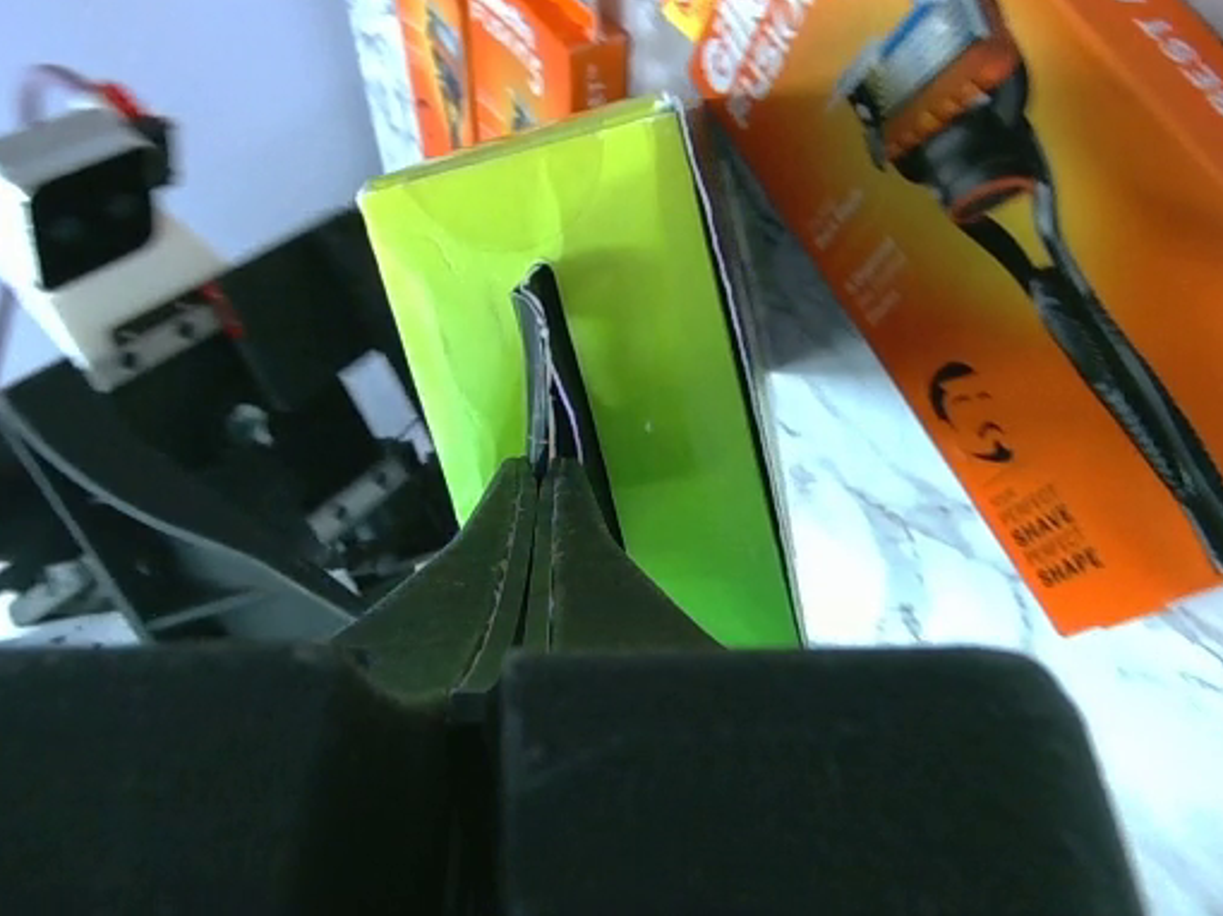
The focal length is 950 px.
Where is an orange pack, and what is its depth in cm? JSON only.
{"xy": [1070, 221], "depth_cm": 17.0}
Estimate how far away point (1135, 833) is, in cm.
24.3
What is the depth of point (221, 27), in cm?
72.1
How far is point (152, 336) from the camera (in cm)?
28.6
